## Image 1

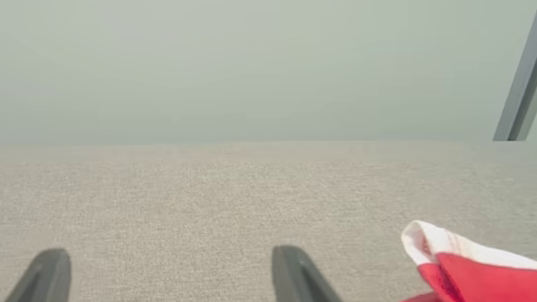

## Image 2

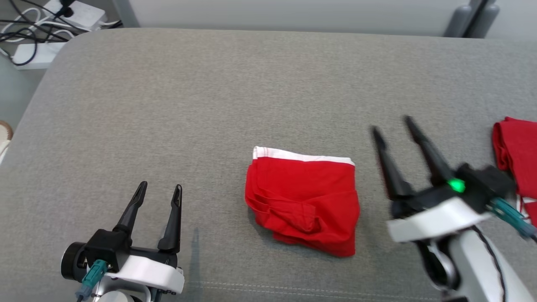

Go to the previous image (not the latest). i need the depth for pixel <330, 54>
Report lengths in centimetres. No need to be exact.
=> Approximately 84 centimeters
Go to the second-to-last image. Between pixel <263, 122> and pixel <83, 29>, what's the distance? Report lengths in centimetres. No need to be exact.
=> Approximately 32 centimeters
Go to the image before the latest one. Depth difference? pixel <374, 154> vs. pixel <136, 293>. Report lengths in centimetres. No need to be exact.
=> Approximately 23 centimeters
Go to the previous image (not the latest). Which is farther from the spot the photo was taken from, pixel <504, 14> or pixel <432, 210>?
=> Pixel <504, 14>
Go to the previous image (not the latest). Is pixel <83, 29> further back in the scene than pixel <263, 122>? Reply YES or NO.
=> NO
